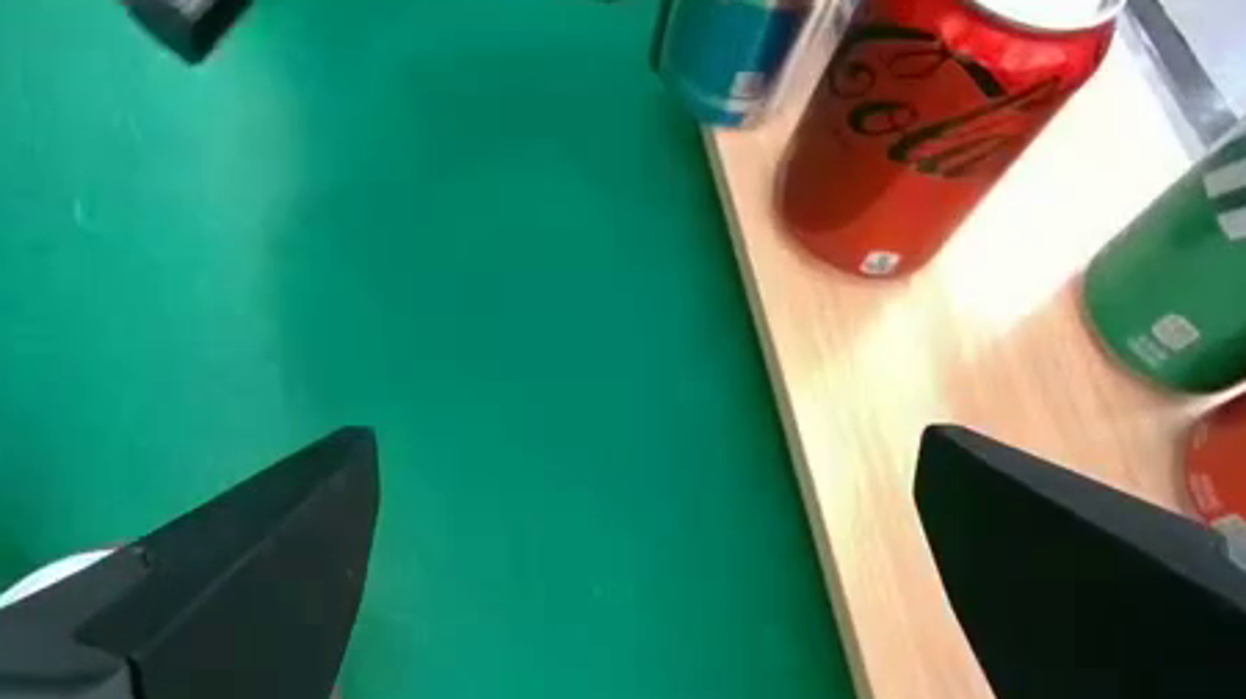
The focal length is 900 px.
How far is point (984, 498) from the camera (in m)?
0.093
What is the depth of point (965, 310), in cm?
32.3
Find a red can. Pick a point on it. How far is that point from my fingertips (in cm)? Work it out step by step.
Where the fingertips would meet: pixel (670, 472), depth ≈ 10.9 cm
Red can: pixel (979, 37), depth ≈ 22.4 cm
Forward = object depth - fingertip depth = 22.4 - 10.9 = 11.5 cm
Right of the fingertips ≈ 8.9 cm
Down from the fingertips ≈ -8.9 cm
Total distance = √(forward² + right² + down²) = √(11.5² + 8.9² + (-8.9)²) = 17.0 cm
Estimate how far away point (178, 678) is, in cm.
6.2
